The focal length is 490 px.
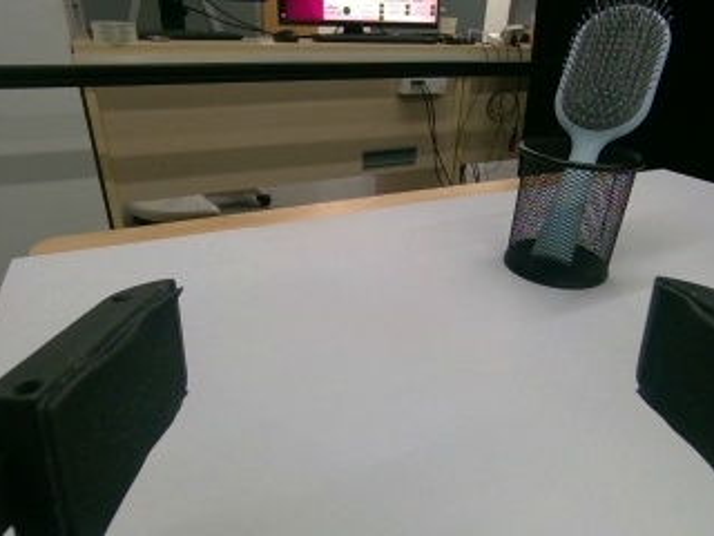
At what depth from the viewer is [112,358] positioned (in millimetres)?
68

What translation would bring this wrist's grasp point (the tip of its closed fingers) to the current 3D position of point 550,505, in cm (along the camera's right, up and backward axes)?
(7.1, -9.2, -8.7)

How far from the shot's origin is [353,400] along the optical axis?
0.255m

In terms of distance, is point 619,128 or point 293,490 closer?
point 293,490

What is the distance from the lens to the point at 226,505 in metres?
0.198

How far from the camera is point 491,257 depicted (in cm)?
41.7

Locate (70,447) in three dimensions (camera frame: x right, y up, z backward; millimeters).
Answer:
(-36, -22, -60)

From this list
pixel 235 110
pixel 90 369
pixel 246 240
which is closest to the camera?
pixel 90 369

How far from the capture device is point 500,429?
0.784ft

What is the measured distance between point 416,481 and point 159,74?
1.030 m

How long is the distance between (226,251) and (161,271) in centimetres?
5.7

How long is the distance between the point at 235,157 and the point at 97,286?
117.3 cm

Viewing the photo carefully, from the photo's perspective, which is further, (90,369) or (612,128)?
(612,128)

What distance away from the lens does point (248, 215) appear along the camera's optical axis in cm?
55.3

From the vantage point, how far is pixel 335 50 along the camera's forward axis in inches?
56.01

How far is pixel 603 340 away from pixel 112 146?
4.390 ft

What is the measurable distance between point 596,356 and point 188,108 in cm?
131.0

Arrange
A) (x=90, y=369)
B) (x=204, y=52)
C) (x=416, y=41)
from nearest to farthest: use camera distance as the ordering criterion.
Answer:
(x=90, y=369) → (x=204, y=52) → (x=416, y=41)

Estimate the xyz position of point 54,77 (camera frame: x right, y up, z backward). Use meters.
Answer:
(-0.575, 0.363, -0.914)

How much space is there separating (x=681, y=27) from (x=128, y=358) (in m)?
1.387

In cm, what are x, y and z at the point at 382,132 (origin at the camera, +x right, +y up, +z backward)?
(8.6, 45.6, -163.6)

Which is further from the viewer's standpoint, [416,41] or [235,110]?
[416,41]

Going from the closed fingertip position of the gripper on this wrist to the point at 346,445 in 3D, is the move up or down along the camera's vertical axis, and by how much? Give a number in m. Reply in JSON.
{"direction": "down", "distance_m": 0.076}

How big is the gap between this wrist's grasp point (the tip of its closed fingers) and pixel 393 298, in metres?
0.241

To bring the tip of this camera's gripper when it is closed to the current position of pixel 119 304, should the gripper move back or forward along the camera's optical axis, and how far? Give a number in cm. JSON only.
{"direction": "back", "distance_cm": 3.2}

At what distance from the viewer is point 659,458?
8.81 inches

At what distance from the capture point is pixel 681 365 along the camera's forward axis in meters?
0.081
